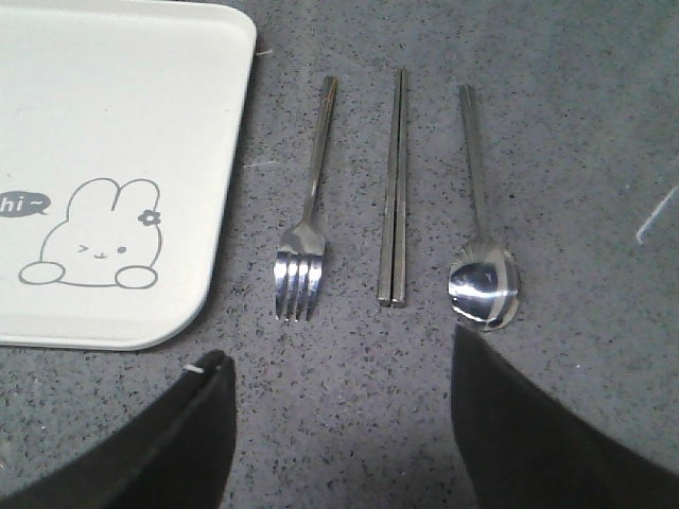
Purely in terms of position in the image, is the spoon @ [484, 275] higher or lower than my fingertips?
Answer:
Higher.
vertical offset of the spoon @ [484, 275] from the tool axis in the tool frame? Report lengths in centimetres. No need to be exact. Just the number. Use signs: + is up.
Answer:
-4
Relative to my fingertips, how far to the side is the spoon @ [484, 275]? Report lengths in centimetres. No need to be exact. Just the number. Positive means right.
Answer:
7
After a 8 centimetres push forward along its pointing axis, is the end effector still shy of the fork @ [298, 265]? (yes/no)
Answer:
Yes.
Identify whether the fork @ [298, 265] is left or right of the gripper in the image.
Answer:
left
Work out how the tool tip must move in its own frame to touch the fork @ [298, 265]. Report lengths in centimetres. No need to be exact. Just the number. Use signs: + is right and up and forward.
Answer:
-2, -4, 15
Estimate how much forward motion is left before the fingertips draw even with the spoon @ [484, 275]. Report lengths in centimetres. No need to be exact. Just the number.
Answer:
15
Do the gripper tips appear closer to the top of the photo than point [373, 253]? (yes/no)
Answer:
No.
